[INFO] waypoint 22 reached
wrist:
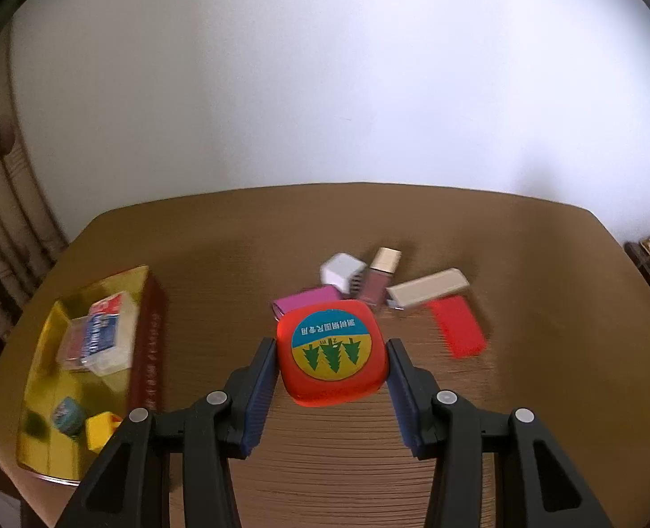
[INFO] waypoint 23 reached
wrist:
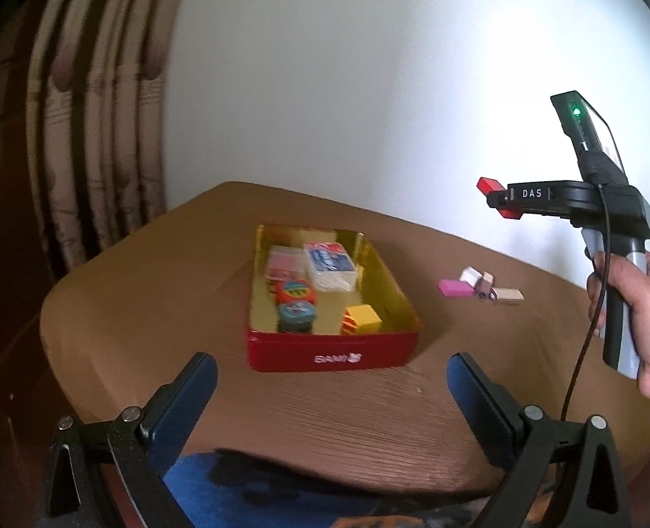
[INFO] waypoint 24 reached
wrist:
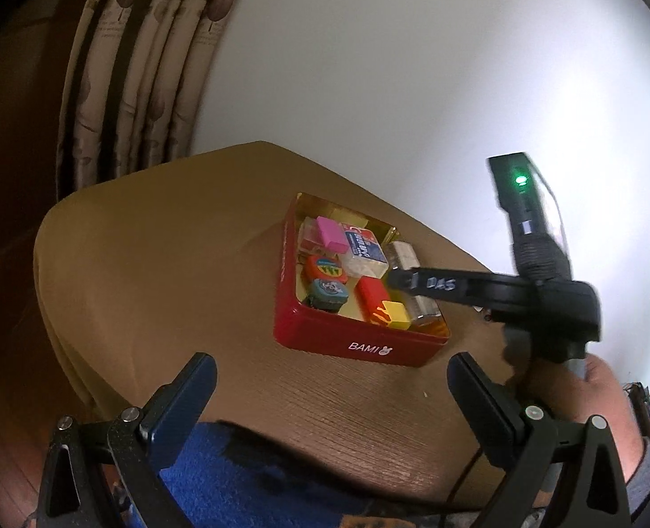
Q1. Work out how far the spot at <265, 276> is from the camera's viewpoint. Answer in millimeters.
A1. That's 327 mm.

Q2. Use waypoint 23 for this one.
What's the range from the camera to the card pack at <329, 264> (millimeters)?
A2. That's 399 mm.

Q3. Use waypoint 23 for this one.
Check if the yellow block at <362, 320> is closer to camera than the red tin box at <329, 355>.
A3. no

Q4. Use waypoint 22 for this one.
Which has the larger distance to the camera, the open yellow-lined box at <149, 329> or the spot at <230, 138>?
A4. The spot at <230, 138>.

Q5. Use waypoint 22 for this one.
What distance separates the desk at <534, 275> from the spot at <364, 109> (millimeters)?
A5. Around 362 mm, point to point.

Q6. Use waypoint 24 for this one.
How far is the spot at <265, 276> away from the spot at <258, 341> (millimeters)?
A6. About 94 mm, straight-line.

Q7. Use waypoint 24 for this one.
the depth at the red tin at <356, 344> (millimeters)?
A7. The red tin at <356, 344> sits about 262 mm away.

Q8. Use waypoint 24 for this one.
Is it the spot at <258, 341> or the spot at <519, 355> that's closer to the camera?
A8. It's the spot at <519, 355>.

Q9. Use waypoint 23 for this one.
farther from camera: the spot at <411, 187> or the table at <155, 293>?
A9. My answer is the spot at <411, 187>.

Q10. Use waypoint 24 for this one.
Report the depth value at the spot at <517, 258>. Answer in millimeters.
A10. It's 130 mm away.

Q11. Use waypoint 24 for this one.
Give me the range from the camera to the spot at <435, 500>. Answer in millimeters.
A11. Estimated at 174 mm.

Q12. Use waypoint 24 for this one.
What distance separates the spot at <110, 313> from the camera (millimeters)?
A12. 201 mm or so.

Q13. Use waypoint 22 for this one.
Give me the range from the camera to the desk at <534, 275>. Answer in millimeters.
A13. Maybe 310 mm.

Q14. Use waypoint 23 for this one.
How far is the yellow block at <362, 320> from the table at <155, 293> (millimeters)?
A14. ~285 mm

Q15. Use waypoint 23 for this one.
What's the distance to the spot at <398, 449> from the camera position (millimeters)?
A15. Around 217 mm.

